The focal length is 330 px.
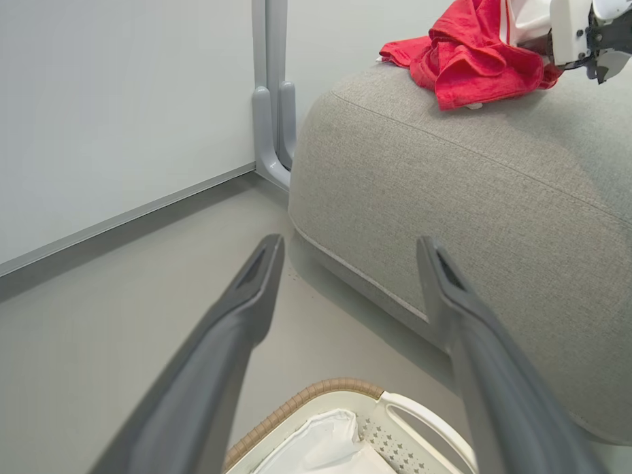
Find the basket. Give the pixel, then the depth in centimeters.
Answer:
(394, 415), 32.5 centimeters

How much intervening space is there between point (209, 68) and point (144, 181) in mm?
231

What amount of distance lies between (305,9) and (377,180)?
0.488 metres

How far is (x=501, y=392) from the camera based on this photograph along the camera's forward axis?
0.214 ft

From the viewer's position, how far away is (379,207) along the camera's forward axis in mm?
409

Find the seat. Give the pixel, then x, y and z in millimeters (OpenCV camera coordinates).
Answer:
(517, 219), at (200, -18, 312)

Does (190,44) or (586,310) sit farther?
(190,44)

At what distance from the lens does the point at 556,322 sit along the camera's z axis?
1.020 feet

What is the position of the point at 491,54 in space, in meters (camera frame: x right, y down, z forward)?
(0.186, -0.195, 0.339)

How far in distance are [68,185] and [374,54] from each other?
0.770m

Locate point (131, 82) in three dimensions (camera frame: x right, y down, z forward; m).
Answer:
(-0.277, -0.234, 0.520)

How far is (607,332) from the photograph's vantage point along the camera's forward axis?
281 mm

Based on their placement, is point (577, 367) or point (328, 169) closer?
point (577, 367)

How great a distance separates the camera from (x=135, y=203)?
0.621 meters

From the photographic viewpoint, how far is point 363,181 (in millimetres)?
414

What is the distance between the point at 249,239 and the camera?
27.28 inches

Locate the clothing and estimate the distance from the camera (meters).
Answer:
[469,61], 0.341 meters

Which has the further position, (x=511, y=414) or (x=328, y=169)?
(x=328, y=169)

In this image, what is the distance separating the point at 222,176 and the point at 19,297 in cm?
40.8

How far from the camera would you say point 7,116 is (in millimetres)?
433
